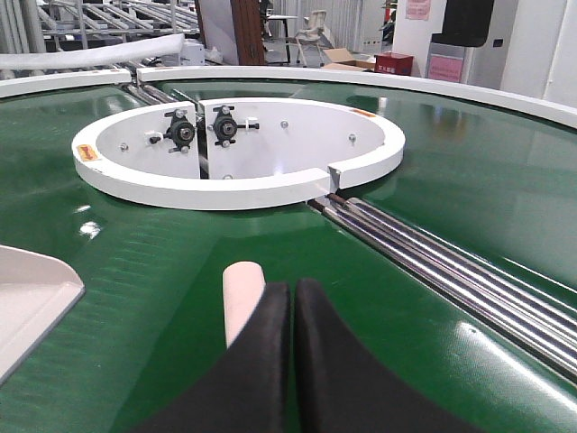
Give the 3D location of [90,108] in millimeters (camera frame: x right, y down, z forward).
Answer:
(-520, -246, 1178)

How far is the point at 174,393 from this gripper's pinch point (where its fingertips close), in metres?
0.28

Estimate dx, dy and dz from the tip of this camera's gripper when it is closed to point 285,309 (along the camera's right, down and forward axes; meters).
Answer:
(-0.001, -0.005, -0.016)

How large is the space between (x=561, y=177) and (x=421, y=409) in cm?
89.4

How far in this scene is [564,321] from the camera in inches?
17.74

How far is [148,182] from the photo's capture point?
0.65 metres

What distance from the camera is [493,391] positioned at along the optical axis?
37.0 cm

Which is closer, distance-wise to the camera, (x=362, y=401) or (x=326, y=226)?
(x=362, y=401)

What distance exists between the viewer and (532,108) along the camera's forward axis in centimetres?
122.2

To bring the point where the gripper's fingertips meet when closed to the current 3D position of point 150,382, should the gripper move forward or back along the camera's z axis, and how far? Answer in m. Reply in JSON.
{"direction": "forward", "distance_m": 0.248}

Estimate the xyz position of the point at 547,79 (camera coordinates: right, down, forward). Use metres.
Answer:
(1.873, -0.885, 3.252)

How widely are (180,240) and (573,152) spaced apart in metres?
0.84

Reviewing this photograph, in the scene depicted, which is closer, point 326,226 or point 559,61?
point 326,226

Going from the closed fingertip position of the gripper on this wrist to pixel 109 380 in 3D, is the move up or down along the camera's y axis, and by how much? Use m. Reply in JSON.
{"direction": "down", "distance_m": 0.117}

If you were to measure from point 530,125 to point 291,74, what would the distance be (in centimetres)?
85.4

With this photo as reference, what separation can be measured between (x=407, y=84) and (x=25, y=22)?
6.406 feet

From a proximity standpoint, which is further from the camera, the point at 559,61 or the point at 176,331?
the point at 559,61

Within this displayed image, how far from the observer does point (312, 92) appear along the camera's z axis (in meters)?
1.49

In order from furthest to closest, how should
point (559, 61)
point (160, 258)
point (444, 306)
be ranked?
1. point (559, 61)
2. point (160, 258)
3. point (444, 306)

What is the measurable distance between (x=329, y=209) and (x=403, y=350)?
28.9 cm

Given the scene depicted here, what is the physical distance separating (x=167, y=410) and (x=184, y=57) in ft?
6.83

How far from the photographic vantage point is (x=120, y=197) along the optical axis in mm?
669

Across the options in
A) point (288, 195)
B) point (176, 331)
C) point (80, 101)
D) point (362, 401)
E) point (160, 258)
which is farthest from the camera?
point (80, 101)

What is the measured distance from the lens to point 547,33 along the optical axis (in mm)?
3183

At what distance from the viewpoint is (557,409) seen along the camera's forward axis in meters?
0.35

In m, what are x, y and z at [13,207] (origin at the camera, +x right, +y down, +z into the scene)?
(-0.398, 0.009, 0.649)

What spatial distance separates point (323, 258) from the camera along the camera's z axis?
0.55 metres
